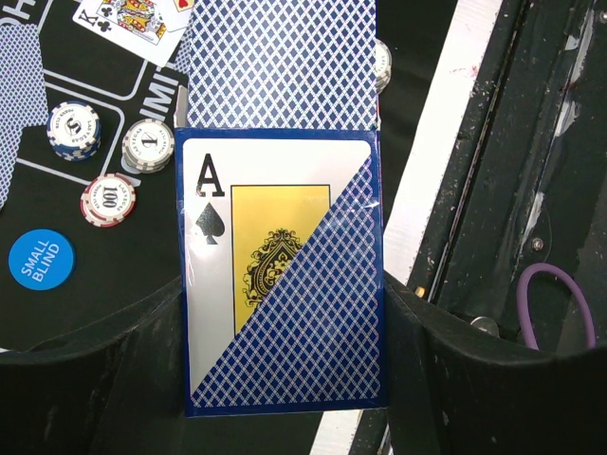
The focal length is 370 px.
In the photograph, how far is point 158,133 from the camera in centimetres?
30.7

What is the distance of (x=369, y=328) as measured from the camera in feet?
0.386

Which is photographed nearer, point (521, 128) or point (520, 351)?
point (520, 351)

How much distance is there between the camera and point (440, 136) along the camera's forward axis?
34.7 cm

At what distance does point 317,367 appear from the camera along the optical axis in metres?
0.117

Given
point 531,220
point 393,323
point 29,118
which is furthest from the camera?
point 531,220

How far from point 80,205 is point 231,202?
0.851 ft

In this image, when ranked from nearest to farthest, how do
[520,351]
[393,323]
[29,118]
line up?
[520,351] → [393,323] → [29,118]

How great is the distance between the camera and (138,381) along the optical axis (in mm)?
84

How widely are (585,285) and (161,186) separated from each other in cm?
40.5

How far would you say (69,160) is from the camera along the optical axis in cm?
31.1

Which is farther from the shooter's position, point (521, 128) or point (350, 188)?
point (521, 128)

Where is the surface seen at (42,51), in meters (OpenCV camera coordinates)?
(-0.225, -0.154, 0.313)

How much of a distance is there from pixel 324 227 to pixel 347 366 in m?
0.045

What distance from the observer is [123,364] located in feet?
0.254

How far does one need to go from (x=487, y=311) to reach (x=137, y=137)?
34.6 cm

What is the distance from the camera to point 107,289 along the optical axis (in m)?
0.311

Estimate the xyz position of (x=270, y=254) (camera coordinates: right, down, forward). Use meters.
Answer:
(-0.011, 0.007, 0.115)

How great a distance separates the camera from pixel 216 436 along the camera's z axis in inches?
12.37

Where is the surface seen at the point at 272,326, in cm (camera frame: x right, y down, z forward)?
(-1.0, 2.9, 11.5)

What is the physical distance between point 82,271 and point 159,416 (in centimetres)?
26.1

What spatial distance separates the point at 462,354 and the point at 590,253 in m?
0.380

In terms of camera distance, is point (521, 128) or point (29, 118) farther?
point (521, 128)
